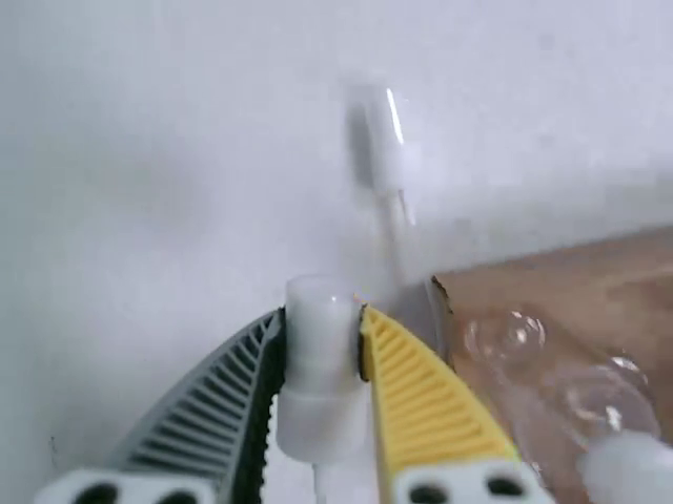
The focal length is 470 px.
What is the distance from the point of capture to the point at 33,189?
22.5 cm

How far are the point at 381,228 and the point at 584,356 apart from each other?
0.111 m

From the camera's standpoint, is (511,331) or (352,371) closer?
(352,371)

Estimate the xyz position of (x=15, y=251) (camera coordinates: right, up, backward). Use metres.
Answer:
(-0.155, 0.001, -0.229)

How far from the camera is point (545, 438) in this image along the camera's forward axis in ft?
0.726

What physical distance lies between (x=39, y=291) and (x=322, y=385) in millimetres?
176

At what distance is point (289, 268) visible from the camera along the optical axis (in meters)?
0.227

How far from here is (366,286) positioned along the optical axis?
0.747 ft

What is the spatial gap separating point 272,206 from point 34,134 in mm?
115

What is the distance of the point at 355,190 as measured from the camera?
22.1cm

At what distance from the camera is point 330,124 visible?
21.7 cm

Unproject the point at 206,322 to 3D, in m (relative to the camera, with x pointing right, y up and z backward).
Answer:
(-0.064, -0.034, -0.232)

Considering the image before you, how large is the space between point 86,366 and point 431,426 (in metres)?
0.203

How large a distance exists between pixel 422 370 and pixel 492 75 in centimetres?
15.7

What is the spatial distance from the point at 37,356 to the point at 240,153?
14.3 centimetres

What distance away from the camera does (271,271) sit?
22.8cm

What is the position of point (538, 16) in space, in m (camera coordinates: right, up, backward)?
(0.088, 0.104, -0.208)

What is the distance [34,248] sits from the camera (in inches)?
8.99

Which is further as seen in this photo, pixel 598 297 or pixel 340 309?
pixel 598 297

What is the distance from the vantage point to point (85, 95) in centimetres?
21.8

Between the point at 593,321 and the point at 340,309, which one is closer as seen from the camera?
the point at 340,309
